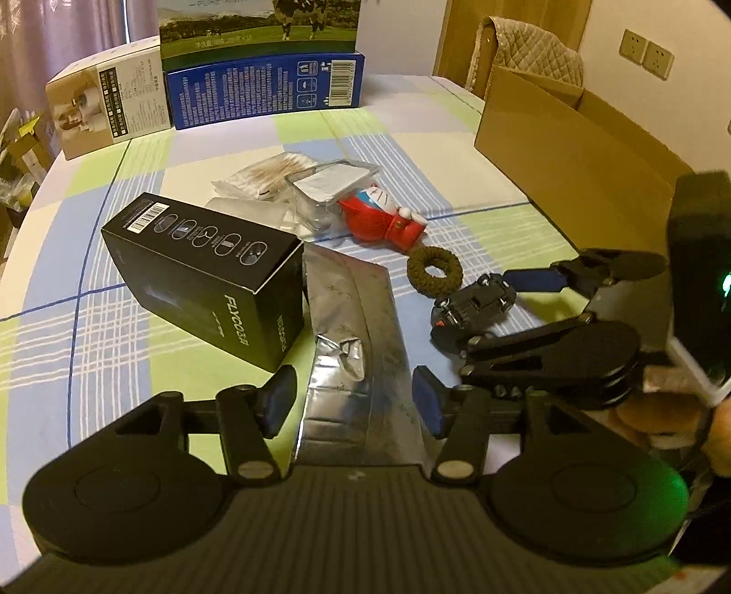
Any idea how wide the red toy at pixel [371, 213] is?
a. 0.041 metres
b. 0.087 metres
a
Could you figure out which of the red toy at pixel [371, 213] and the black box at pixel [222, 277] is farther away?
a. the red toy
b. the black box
a
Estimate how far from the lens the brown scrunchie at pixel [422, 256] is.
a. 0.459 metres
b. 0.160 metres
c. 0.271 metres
c
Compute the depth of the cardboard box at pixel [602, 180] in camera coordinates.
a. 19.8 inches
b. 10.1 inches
b
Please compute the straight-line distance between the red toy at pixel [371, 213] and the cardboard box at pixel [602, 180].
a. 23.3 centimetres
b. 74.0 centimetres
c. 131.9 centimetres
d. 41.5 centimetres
a
